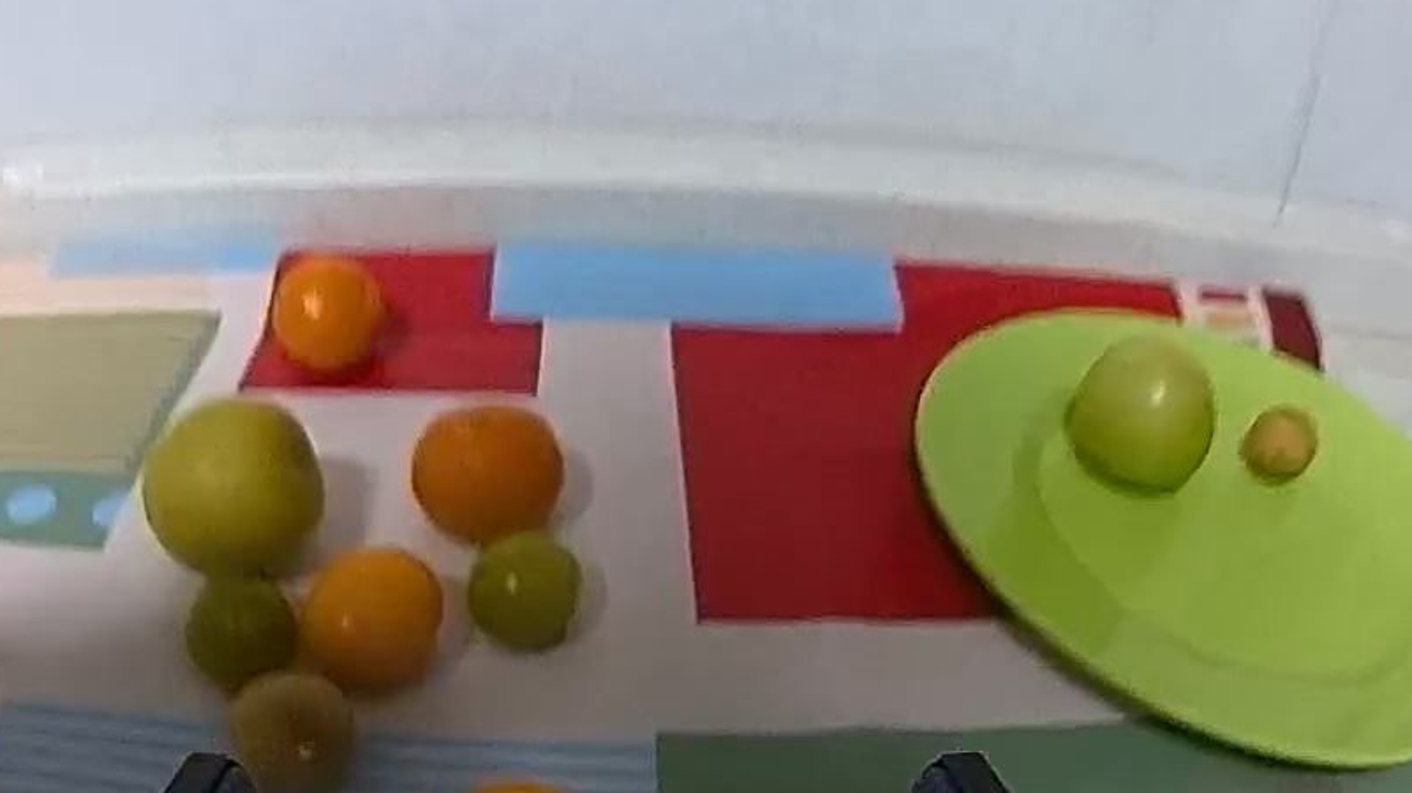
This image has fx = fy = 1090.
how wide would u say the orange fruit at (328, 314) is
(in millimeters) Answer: 40 mm
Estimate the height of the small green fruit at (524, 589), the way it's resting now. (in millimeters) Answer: 23 mm
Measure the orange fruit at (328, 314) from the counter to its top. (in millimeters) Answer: 33 mm
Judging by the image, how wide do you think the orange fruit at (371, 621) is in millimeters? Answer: 33 mm
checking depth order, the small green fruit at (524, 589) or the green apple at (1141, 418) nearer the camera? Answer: the small green fruit
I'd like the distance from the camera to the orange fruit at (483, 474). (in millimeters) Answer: 289 mm
